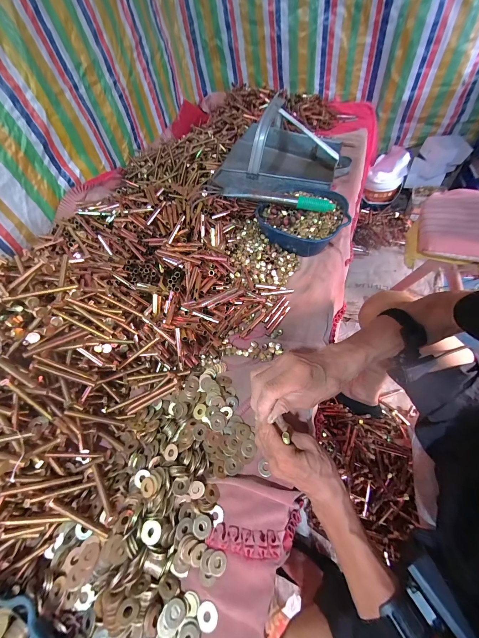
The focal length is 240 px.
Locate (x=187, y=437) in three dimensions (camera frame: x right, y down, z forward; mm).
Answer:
(-83, 189, 386)

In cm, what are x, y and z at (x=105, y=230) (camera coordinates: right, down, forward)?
(-36.7, -24.3, 66.2)

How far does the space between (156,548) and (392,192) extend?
69.42 inches

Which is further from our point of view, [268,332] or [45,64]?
[45,64]

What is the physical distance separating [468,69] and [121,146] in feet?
5.408

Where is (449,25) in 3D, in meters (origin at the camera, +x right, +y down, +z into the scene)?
(0.944, -1.318, 1.087)

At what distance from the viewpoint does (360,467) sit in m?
0.663

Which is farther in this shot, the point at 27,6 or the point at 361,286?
the point at 361,286

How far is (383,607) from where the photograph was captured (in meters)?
0.250

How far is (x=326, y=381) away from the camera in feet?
1.014

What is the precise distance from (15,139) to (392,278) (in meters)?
1.496

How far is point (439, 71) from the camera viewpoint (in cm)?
116.5

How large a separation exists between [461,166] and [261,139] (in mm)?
1363

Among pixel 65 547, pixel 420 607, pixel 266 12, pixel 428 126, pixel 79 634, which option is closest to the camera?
pixel 420 607

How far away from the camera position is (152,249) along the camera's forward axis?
2.211ft

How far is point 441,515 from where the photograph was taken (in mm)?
373

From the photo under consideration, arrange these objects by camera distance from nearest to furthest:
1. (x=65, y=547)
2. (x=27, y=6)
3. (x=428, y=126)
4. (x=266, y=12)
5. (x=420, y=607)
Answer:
(x=420, y=607) < (x=65, y=547) < (x=27, y=6) < (x=266, y=12) < (x=428, y=126)

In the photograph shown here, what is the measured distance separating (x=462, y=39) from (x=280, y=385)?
1.769 m

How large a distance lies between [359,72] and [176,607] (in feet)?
6.607

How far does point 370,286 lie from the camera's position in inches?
44.79

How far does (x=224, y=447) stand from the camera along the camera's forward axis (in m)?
0.389

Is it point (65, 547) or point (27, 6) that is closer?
point (65, 547)

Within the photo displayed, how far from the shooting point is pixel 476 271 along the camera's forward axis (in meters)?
0.827
